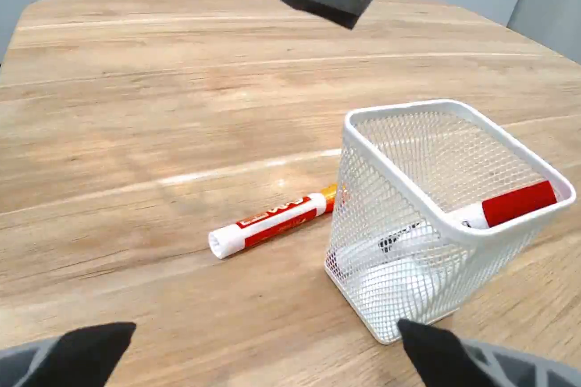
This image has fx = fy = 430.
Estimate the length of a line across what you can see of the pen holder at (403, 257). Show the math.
Actual size ~ 13.3 cm
Opposite edges: (330, 276), (496, 125)
Size in the image = sqrt((496 - 330)**2 + (276 - 125)**2) = 224 px
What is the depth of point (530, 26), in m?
2.500
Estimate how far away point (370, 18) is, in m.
0.752
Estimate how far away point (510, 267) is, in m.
0.317
